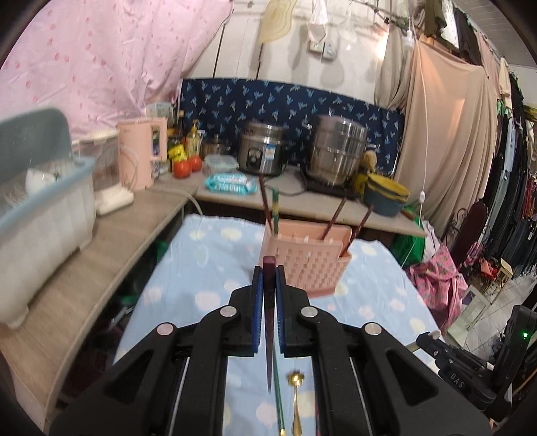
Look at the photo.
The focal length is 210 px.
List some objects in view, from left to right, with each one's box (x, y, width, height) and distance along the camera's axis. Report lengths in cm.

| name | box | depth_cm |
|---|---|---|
| clear plastic container | [75, 130, 45, 62] | 40.4 |
| pink electric kettle | [117, 117, 50, 73] | 55.6 |
| red tomato | [173, 161, 18, 17] | 82.3 |
| red tomato | [188, 155, 14, 17] | 91.9 |
| clear plastic container | [202, 154, 37, 22] | 87.3 |
| blue wet wipes pack | [205, 173, 52, 22] | 78.3 |
| silver rice cooker | [238, 121, 46, 55] | 94.4 |
| pink plastic basket | [259, 219, 93, 78] | 38.0 |
| green chopstick | [272, 188, 8, 47] | 29.3 |

